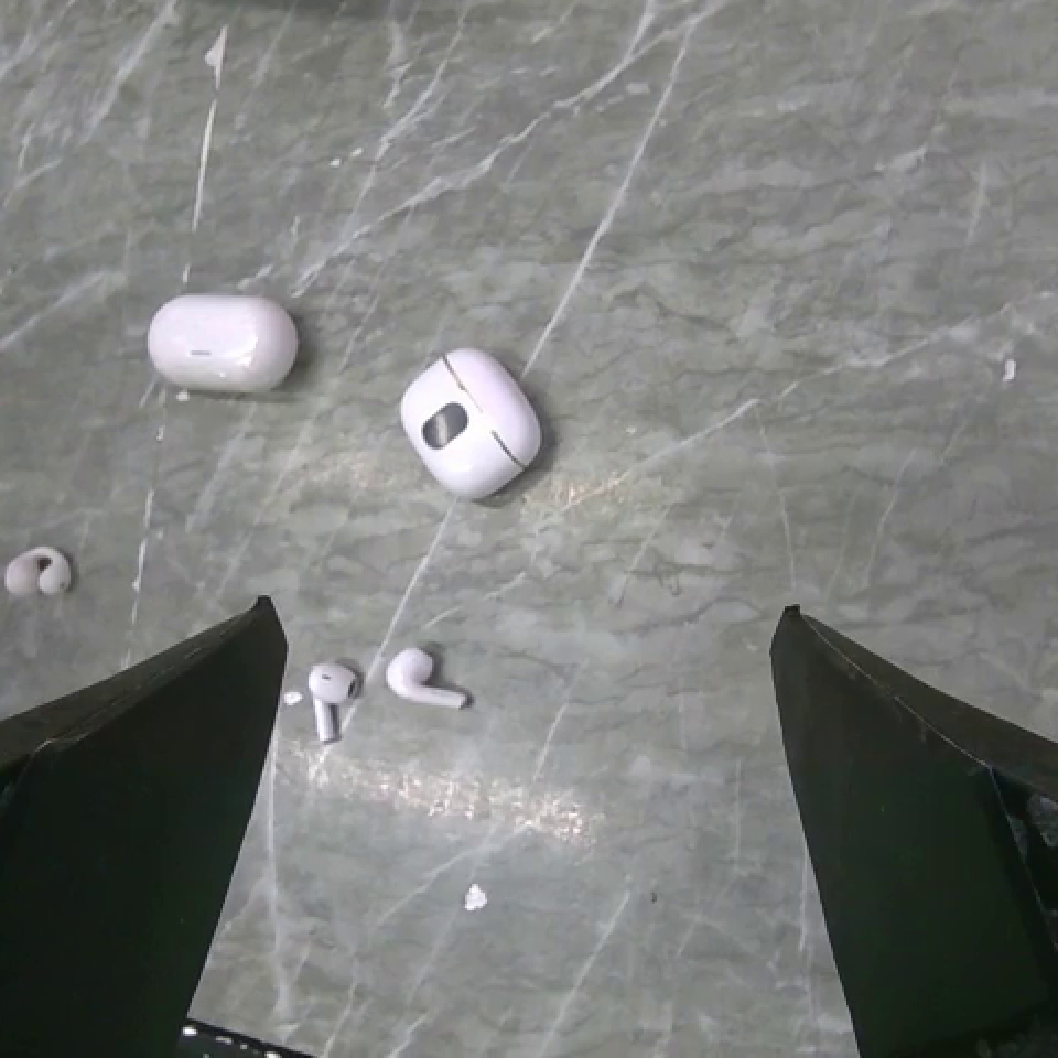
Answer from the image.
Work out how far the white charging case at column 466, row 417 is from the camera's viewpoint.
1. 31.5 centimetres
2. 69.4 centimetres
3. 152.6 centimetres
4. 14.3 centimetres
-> 1.
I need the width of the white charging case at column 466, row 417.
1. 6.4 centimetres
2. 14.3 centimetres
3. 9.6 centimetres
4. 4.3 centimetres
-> 4.
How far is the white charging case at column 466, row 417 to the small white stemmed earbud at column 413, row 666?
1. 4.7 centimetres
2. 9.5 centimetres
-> 2.
